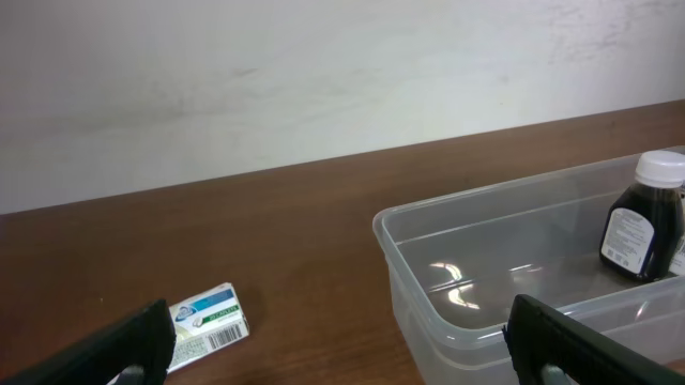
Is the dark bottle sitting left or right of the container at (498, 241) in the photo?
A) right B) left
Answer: A) right
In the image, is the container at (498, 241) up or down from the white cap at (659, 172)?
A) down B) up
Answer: A) down
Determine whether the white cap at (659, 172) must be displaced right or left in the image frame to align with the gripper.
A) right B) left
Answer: B) left
